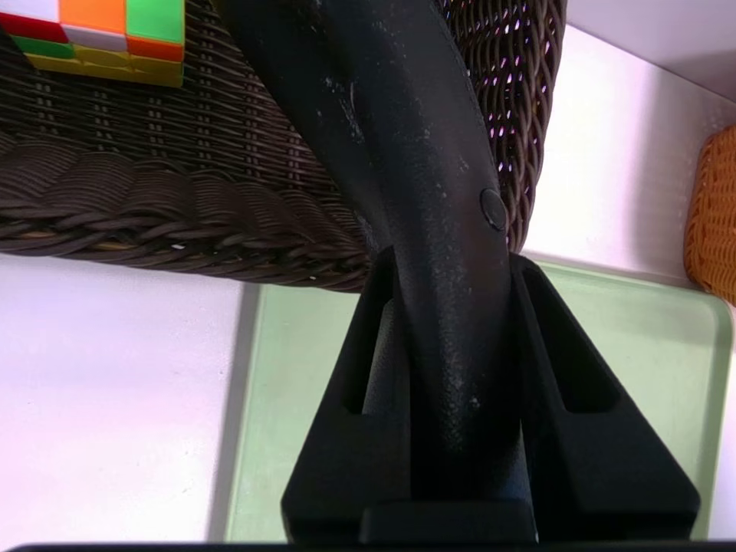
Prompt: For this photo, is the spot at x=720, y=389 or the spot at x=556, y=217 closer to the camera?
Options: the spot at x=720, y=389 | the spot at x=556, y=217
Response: the spot at x=556, y=217

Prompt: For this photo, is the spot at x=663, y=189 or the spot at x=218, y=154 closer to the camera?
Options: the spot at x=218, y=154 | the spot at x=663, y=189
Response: the spot at x=218, y=154

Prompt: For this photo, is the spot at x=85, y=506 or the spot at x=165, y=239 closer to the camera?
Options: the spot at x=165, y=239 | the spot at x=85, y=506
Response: the spot at x=165, y=239

